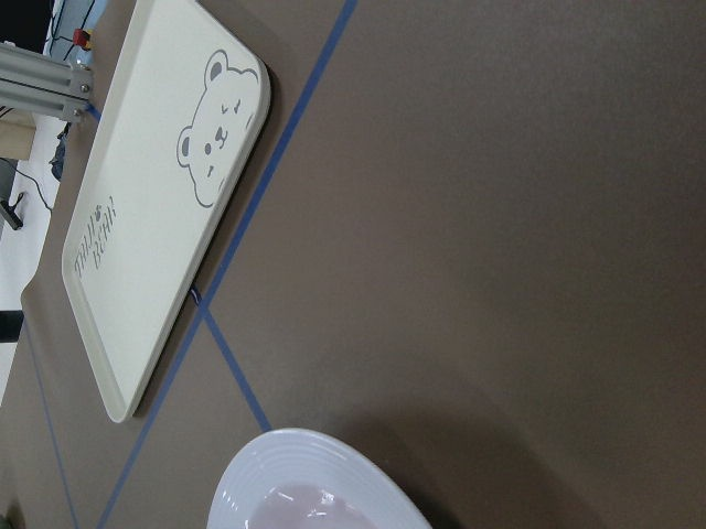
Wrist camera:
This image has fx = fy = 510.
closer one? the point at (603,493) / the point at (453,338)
point at (603,493)
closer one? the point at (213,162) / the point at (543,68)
point at (543,68)
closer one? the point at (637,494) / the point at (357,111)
point at (637,494)
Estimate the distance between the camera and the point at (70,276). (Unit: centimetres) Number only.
61.2
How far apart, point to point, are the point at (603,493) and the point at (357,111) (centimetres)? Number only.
21.0
